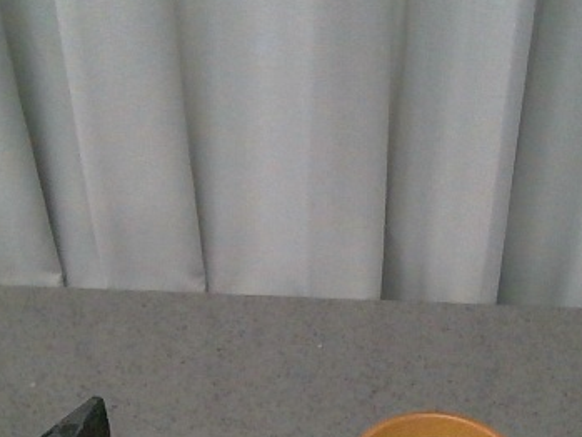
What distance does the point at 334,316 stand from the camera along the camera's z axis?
0.61 meters

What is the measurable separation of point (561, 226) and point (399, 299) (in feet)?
0.57

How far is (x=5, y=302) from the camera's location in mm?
633

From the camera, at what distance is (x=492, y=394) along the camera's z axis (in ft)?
1.67

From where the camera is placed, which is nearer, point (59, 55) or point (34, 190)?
point (59, 55)

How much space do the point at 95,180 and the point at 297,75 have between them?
200mm

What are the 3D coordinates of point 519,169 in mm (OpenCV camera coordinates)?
(208, -44, 600)

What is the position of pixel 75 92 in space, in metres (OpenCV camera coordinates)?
(-0.173, -0.101, 0.550)

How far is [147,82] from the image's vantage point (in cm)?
54.8

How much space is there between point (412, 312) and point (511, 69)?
23.0 centimetres

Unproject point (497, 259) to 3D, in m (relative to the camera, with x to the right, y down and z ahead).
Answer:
(0.194, 0.038, 0.614)

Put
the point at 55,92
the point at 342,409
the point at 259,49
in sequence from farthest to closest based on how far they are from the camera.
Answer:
the point at 55,92, the point at 259,49, the point at 342,409

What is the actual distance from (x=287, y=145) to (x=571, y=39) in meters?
0.25

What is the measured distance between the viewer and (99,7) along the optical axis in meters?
0.52

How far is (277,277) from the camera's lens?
0.64m

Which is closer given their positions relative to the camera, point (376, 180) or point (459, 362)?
point (459, 362)

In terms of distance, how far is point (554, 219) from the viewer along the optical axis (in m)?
0.62

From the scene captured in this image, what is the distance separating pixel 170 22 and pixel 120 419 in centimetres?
30.9

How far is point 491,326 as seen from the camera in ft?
1.94

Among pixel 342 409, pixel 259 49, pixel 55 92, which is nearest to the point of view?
pixel 342 409

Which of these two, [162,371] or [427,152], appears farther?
[427,152]

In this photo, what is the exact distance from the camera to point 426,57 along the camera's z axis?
1.833ft

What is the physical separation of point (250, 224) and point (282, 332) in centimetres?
10.7
